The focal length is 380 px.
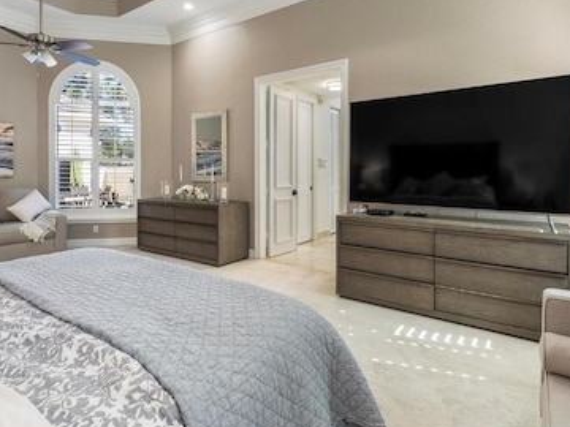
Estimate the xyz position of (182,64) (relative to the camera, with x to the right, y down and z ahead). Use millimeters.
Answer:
(-1546, -2301, 5718)

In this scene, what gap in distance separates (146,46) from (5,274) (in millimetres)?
4878

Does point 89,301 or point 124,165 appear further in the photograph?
point 124,165

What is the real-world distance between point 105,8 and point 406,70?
14.7 ft

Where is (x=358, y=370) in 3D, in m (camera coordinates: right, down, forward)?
(0.29, 0.60, 1.54)

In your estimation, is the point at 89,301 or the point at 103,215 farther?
the point at 103,215

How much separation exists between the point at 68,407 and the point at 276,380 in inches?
21.3

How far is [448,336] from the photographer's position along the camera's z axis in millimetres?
2846

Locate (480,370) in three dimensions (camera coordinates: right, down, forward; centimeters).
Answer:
(120, 95, 238)

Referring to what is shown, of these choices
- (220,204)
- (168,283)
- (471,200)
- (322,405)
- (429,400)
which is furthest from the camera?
(220,204)

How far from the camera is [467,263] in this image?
292cm

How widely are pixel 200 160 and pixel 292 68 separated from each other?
202 centimetres

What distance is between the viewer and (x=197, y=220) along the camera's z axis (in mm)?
4981

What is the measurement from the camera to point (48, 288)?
173 cm

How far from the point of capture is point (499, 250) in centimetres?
276

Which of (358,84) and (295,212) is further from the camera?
(295,212)

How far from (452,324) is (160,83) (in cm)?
521

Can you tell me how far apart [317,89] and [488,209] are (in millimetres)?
3535

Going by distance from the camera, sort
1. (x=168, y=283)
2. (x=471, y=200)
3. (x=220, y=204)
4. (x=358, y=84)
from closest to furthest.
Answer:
(x=168, y=283) < (x=471, y=200) < (x=358, y=84) < (x=220, y=204)

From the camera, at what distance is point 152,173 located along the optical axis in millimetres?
6021

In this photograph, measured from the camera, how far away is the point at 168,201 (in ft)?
17.1

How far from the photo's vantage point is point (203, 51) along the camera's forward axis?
540cm

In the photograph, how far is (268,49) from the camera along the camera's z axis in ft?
15.1
